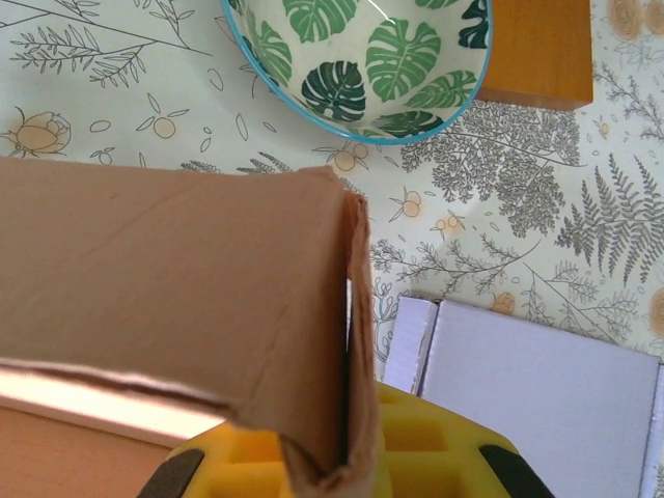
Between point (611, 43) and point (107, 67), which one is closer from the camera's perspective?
point (107, 67)

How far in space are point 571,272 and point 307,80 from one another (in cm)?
22.4

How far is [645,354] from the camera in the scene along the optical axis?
0.893ft

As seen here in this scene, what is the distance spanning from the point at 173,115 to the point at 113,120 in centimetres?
2.5

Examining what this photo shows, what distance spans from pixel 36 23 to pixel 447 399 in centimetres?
24.7

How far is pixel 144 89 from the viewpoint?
17.9cm

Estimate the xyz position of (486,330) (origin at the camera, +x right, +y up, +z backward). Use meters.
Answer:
(0.079, -0.043, -0.210)

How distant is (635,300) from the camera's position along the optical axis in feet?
1.029

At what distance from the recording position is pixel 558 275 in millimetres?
280

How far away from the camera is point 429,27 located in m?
0.202

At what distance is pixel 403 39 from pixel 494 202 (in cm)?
11.4

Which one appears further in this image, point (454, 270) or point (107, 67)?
point (454, 270)

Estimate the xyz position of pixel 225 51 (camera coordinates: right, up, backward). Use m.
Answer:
(-0.052, 0.094, -0.193)

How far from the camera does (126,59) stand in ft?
0.578

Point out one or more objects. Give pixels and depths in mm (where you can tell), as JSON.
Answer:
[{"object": "box", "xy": [156, 280]}, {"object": "leaf-patterned bowl", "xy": [363, 62], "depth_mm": 209}]

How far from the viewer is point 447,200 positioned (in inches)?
9.58

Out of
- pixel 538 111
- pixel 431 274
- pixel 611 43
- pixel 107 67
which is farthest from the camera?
pixel 611 43

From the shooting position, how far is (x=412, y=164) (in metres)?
0.233
